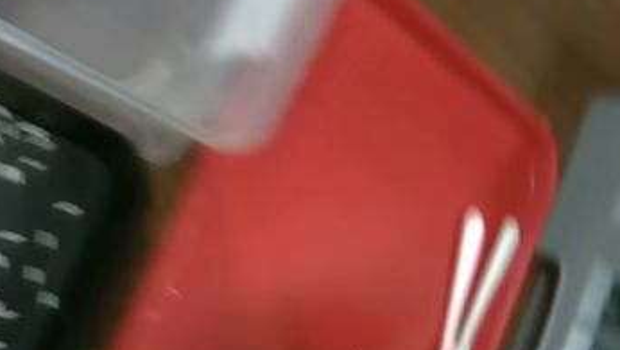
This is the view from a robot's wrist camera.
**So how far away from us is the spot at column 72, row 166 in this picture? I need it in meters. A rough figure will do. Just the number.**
0.29

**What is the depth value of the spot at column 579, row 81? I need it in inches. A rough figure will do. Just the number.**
21

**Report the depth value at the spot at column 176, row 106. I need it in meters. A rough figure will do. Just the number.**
0.32

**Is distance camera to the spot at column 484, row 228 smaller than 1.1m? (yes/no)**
Yes.

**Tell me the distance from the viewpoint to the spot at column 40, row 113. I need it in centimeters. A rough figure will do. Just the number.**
27

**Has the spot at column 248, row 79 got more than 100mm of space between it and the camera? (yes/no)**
Yes.

